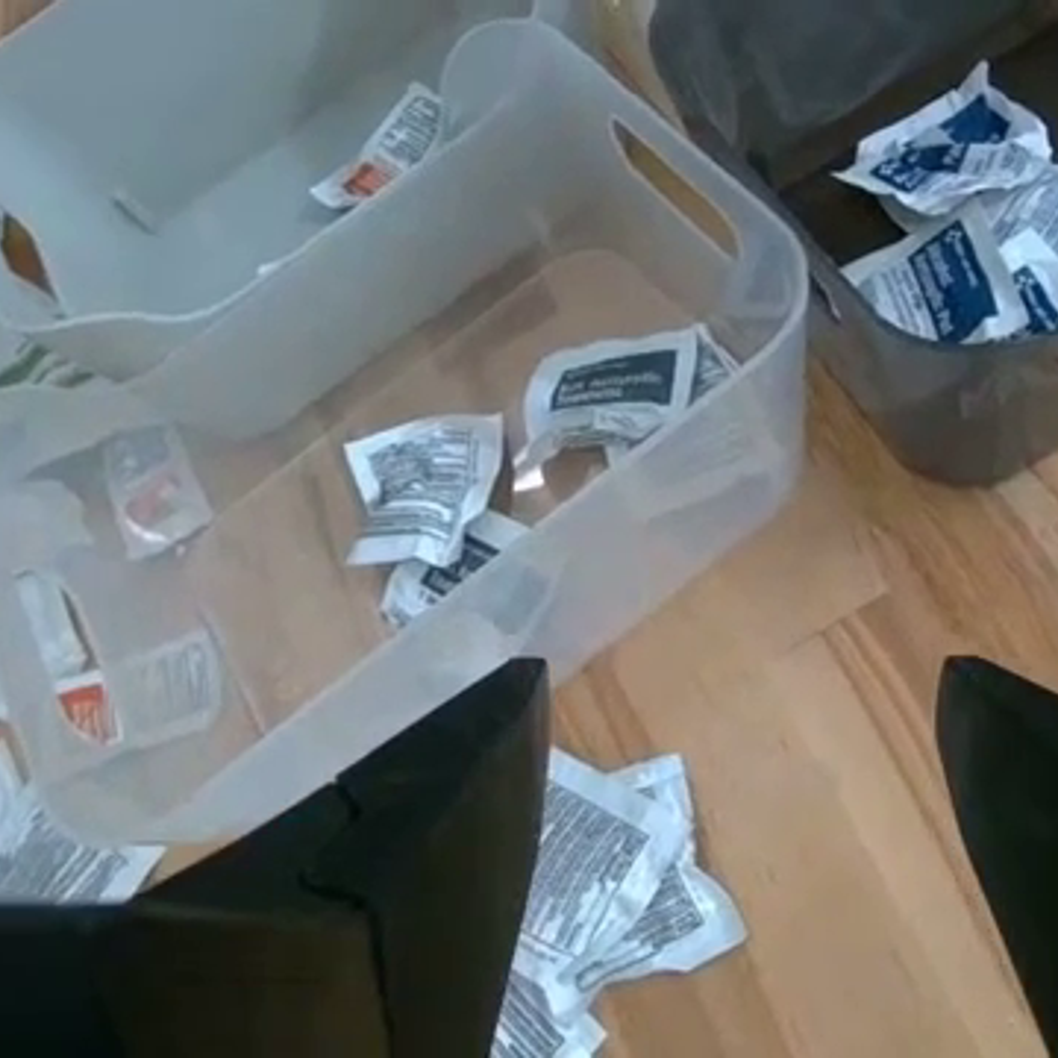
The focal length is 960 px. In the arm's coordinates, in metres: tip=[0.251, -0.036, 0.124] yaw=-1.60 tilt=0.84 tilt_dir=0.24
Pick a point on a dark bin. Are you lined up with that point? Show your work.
Dark bin: at (991, 409)
Going straight down, the gripper lands at: (876, 842)
Offset right in the image: about 0.037 m
Offset up in the image: about 0.087 m
Image right, in the arm's axes = (cos(yaw), sin(yaw)) = (cos(-1.60), sin(-1.60)) = (-0.029, -1.000)
Image up, in the arm's axes = (-sin(yaw), cos(yaw)) = (1.000, -0.029)
Move = offset right * image right + offset up * image up = 0.037 * (-0.029, -1.000) + 0.087 * (1.000, -0.029) = (0.086, -0.040) m
New position = tip + move = (0.251, -0.036) + (0.086, -0.040) = (0.337, -0.076) m
Length of the move = sqrt(0.086^2 + (-0.040)^2) = 0.095 m
Lined up (within 0.02 m)? 0.095 >= 0.02, so no
